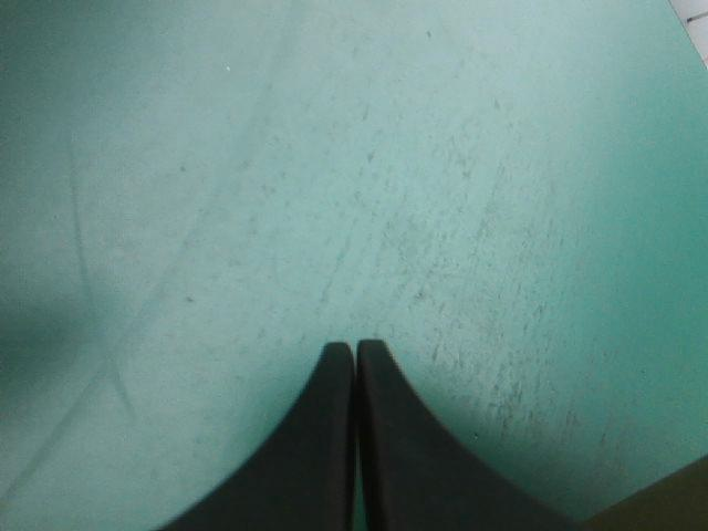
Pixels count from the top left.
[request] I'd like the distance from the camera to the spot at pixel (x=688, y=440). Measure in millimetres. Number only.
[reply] 505
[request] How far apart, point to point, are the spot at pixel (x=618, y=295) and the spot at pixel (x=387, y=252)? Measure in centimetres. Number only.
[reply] 24.7
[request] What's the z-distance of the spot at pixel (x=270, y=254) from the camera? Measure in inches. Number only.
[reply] 9.3
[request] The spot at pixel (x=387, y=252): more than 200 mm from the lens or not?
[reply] yes
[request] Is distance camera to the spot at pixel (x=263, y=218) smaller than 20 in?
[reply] yes
